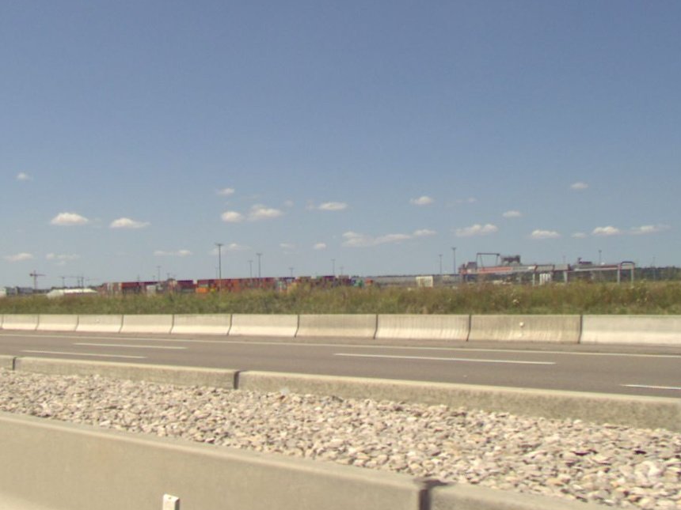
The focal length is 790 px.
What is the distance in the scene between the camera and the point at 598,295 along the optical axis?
2671cm

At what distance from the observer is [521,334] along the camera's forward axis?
2447 centimetres

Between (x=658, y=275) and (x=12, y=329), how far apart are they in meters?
31.7

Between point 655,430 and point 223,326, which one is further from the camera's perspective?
point 223,326

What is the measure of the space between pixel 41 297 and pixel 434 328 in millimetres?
29957

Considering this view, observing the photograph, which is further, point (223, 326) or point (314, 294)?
point (314, 294)

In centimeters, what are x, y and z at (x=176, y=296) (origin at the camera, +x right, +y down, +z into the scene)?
(-843, 207, 3981)

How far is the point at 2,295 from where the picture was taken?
49.1 metres

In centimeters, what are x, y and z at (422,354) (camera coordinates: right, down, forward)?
(214, 262, 2129)

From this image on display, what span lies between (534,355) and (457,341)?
16.8ft

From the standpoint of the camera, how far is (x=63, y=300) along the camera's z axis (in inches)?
1736

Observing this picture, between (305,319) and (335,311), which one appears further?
(335,311)

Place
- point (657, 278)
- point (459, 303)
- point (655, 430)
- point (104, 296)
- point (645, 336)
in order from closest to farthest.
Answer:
point (655, 430) < point (645, 336) < point (657, 278) < point (459, 303) < point (104, 296)

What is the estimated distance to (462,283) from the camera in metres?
30.2

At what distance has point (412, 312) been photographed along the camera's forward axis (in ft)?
99.5

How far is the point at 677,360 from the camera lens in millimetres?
18603

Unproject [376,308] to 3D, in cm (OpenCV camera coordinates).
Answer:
(136, 208, 3137)

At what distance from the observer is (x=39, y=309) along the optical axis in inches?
1778

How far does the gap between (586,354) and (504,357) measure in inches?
86.6

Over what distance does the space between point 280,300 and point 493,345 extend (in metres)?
13.2

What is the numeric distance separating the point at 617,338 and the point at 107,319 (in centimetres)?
2318

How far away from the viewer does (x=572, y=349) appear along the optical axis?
2243cm

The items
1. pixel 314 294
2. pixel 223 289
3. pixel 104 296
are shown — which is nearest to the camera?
pixel 314 294
